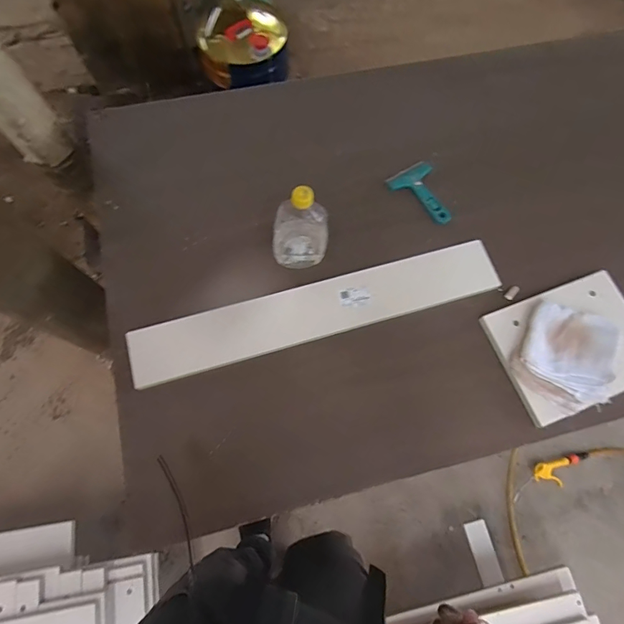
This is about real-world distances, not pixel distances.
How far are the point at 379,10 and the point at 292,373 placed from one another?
1813 mm

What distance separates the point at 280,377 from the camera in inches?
27.49

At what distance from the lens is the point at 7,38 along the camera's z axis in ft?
5.258

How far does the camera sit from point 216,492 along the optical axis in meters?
0.645

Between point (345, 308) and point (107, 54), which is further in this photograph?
point (107, 54)

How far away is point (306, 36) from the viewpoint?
1697 mm

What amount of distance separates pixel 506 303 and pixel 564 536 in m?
0.892

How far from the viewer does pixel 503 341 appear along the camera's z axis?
72.3 centimetres

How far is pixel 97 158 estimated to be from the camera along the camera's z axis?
814mm

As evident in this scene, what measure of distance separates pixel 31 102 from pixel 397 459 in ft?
3.151

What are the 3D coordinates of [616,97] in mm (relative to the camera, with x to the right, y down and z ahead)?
(634, -447, 859)

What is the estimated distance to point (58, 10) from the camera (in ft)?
4.298

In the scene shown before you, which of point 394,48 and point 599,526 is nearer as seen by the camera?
point 599,526

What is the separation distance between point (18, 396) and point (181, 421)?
886mm

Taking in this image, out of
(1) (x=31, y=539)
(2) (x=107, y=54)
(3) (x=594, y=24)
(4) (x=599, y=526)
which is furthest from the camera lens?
(3) (x=594, y=24)

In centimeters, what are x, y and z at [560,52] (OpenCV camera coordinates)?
(53.6, -56.1, 89.0)

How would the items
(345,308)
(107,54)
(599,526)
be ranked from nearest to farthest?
1. (345,308)
2. (599,526)
3. (107,54)

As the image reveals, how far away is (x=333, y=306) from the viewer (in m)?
0.735

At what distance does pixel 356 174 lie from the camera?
0.848 meters

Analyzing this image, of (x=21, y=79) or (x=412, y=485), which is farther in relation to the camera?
(x=412, y=485)

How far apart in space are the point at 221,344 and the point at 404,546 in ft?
2.969

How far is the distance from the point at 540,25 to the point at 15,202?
225.4 centimetres

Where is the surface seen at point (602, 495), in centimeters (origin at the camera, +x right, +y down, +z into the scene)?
(87.1, 55.0, 123.8)
